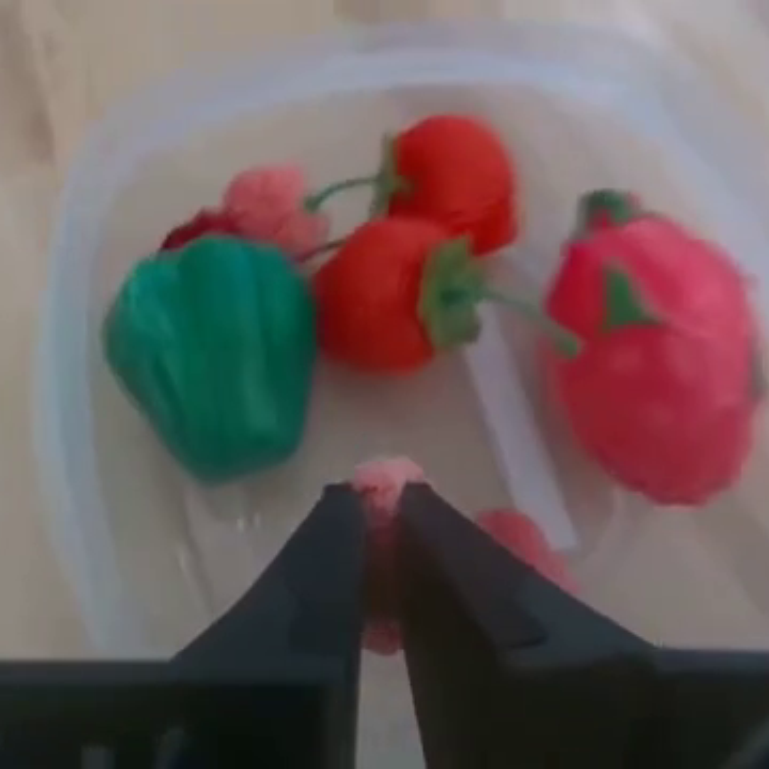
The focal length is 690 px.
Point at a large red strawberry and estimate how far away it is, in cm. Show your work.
Pixel: (658, 385)
Opposite edges: (611, 473), (696, 238)
Apparent size = √((696 − 611)² + (473 − 238)²) = 250 px
True size ≈ 5.6 cm
Distance = focal length × true size ÷ apparent size = 690 × 5.6 ÷ 250 = 15.5 cm
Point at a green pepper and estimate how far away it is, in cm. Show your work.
Pixel: (208, 323)
Opposite edges: (180, 250), (261, 468)
Apparent size = √((261 − 180)² + (468 − 250)²) = 233 px
True size ≈ 5.1 cm
Distance = focal length × true size ÷ apparent size = 690 × 5.1 ÷ 233 = 15.1 cm
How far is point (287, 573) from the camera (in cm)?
7.4
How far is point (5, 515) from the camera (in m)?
0.18
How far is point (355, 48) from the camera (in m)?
0.24
